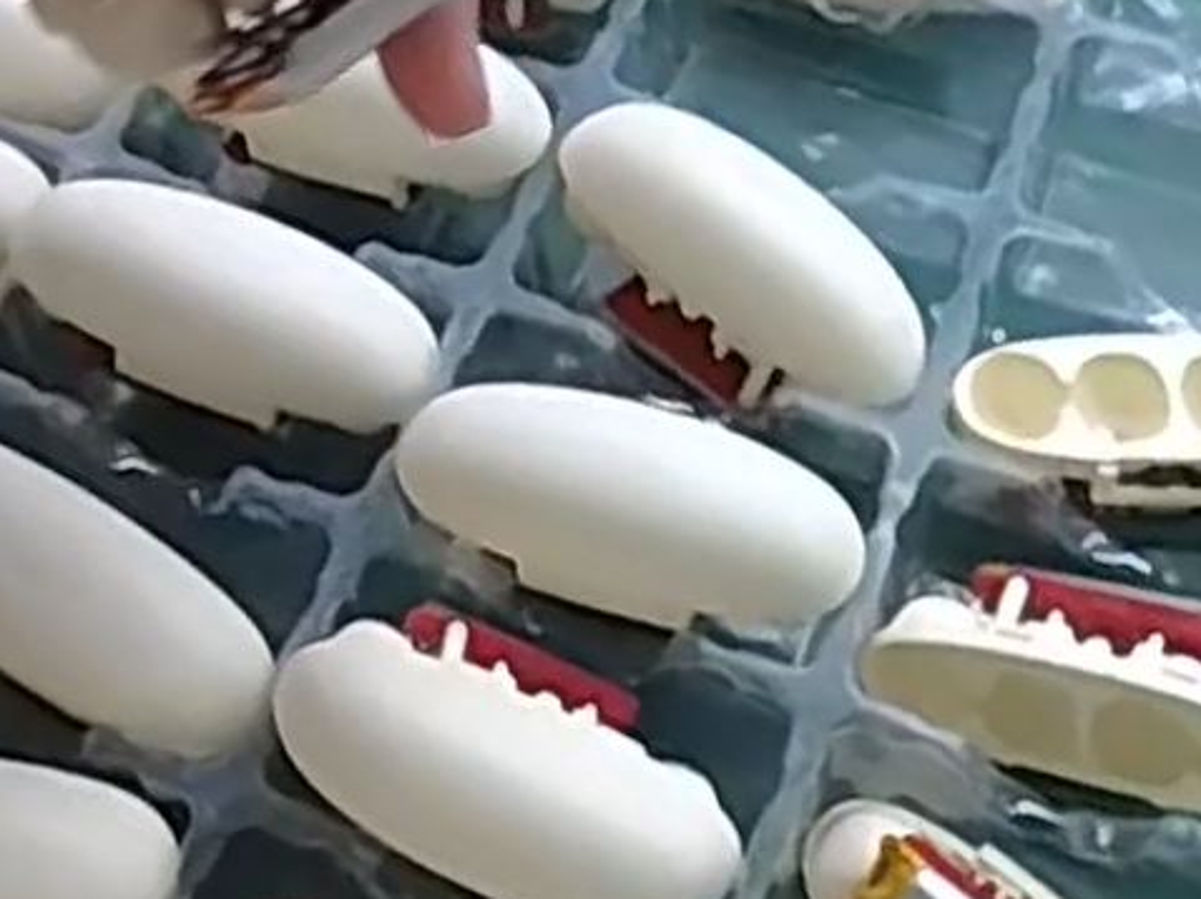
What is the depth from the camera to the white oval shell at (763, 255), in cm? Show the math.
Opposite edges: (608, 107), (891, 408)
True size across the view ≈ 6.5 cm
Size in pixels = √((891 − 608)² + (408 − 107)²) = 413 px
Focal length ≈ 1940 px
Depth = focal length × true size ÷ size in pixels = 1940 × 6.5 ÷ 413 = 30.5 cm
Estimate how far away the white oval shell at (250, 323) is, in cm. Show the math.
Opposite edges: (19, 227), (432, 391)
True size across the view ≈ 7.0 cm
Size in pixels = √((432 − 19)² + (391 − 227)²) = 444 px
Depth = focal length × true size ÷ size in pixels = 1940 × 7.0 ÷ 444 = 30.6 cm
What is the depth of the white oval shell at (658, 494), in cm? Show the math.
Opposite edges: (397, 440), (860, 575)
True size across the view ≈ 7.0 cm
Size in pixels = √((860 − 397)² + (575 − 440)²) = 482 px
Depth = focal length × true size ÷ size in pixels = 1940 × 7.0 ÷ 482 = 28.2 cm
